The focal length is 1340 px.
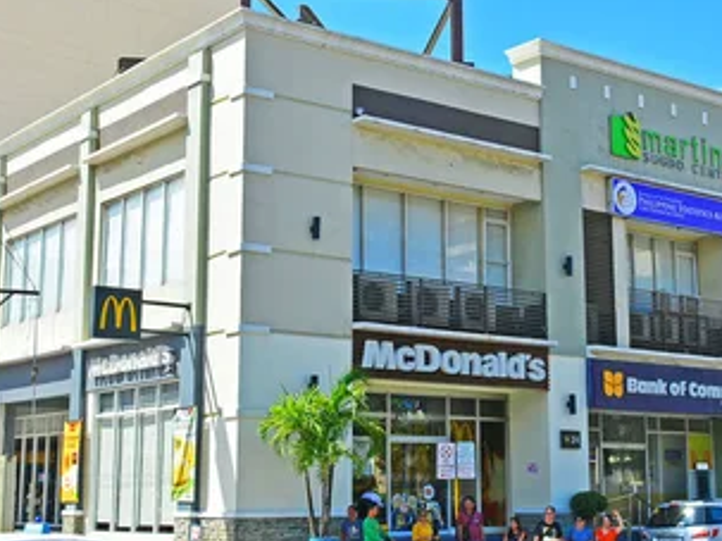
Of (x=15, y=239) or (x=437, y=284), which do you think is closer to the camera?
(x=437, y=284)

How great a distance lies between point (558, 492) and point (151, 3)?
3537 cm

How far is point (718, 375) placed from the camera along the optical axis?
105 feet

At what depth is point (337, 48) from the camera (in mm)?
25992

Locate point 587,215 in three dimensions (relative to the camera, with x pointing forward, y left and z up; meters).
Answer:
(30.31, -5.14, 1.24)

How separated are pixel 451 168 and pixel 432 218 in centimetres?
122

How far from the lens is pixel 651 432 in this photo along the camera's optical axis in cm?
3226

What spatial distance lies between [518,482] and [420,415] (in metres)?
2.64

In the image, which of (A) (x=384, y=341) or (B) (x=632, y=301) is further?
(B) (x=632, y=301)

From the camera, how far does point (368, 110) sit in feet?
86.7

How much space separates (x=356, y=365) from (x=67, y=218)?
9.06m

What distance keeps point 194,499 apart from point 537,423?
26.1 ft

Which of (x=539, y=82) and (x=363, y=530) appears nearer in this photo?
(x=363, y=530)

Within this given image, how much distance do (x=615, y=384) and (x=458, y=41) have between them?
8371 mm

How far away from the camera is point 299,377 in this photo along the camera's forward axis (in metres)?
24.5

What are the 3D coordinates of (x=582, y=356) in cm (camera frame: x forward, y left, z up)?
(2920, -483, -187)

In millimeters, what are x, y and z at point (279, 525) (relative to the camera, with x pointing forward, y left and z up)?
(23869, 1423, -4490)

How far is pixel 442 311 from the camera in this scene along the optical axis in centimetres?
2745

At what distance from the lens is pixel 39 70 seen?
176ft

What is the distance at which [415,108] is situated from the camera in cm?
2727

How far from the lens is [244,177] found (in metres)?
24.3
